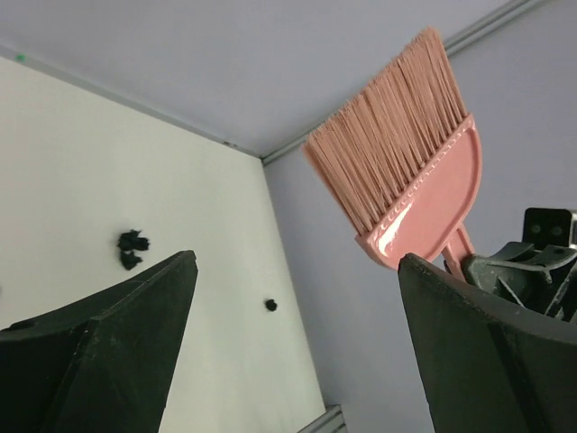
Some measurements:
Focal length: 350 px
Query: Tell me which way, left or right, the TCP should go for the brush handle.
Result: right
Query: How far must the jaws travel forward to reach the level of the brush handle? A rough figure will do. Don't use digits.
Result: fifty-eight millimetres
